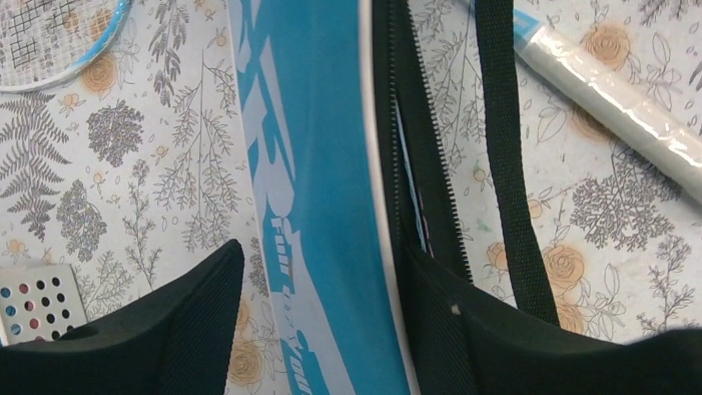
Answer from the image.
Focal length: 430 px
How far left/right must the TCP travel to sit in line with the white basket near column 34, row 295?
left by 24.2 centimetres
